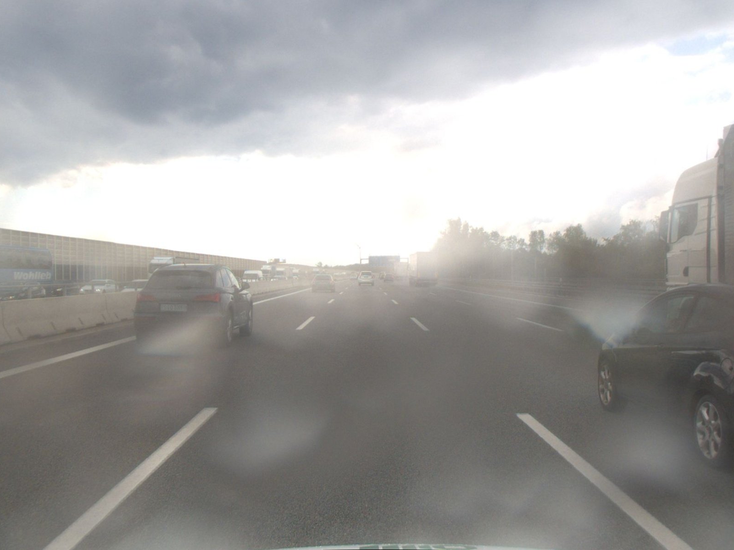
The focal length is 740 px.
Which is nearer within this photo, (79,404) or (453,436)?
(453,436)

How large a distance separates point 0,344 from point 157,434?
892 cm

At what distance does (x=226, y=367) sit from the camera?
39.7 feet

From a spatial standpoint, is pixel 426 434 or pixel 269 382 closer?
pixel 426 434

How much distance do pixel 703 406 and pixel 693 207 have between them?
370 inches

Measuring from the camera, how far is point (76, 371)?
37.3ft

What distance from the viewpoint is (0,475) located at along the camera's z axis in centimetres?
557

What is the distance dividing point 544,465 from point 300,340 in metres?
11.2

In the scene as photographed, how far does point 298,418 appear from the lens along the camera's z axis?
7.81 meters

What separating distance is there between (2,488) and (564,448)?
14.7ft

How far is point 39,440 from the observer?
6.80 meters

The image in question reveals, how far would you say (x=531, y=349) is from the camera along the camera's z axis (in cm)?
1498

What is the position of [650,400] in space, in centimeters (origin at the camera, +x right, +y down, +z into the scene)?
(279, 118, 725)

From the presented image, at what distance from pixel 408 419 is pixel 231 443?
1.98 meters

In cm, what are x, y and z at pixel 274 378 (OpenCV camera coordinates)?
(-134, 143, 1073)

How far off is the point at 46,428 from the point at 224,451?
6.66ft

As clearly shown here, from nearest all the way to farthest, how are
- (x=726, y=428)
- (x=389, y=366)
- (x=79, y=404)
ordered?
(x=726, y=428)
(x=79, y=404)
(x=389, y=366)

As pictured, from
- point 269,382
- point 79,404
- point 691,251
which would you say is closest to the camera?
point 79,404

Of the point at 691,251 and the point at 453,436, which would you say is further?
the point at 691,251

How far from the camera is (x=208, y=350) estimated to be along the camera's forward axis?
13128 mm

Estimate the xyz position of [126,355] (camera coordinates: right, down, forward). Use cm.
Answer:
(-421, 135, 1306)

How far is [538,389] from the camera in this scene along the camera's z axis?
32.5ft

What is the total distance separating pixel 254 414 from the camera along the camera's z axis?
804 cm
